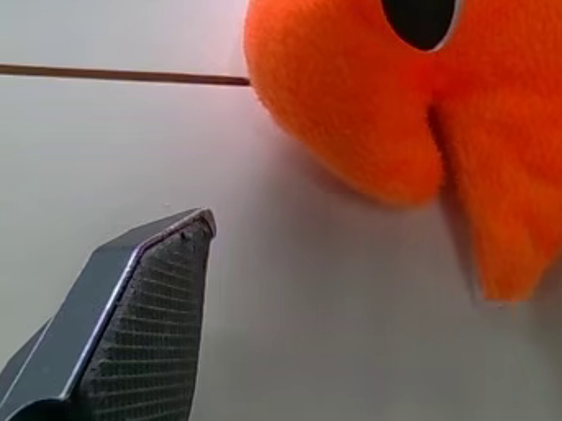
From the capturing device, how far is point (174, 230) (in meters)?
0.095

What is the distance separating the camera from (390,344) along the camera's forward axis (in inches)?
4.57

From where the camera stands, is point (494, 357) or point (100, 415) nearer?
point (100, 415)

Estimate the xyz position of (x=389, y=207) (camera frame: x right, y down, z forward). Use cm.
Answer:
(2.2, -0.1, 12.9)

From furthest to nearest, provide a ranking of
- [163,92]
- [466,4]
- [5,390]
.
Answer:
[163,92] → [466,4] → [5,390]

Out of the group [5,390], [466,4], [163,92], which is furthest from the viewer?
[163,92]

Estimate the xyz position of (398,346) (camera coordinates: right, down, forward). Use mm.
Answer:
(21, 24, 116)

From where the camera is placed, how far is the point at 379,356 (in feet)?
0.377

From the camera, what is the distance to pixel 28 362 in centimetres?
6.8

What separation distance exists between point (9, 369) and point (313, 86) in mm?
63

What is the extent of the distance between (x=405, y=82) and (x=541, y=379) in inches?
2.25

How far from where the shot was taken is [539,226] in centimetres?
10.9

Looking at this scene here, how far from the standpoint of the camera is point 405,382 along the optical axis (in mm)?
112

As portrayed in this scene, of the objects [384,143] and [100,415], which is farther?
[384,143]

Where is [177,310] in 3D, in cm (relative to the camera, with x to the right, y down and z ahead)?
(-1.4, 1.4, 9.1)

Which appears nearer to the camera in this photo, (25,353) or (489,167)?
(25,353)

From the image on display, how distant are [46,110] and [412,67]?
0.267 feet

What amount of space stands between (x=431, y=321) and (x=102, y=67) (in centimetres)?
9.1

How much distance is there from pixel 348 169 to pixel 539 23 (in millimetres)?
41

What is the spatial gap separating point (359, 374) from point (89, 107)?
81 millimetres

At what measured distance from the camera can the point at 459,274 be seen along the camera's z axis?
122 millimetres

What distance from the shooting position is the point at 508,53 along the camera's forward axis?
3.97 inches

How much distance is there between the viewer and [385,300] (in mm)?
121
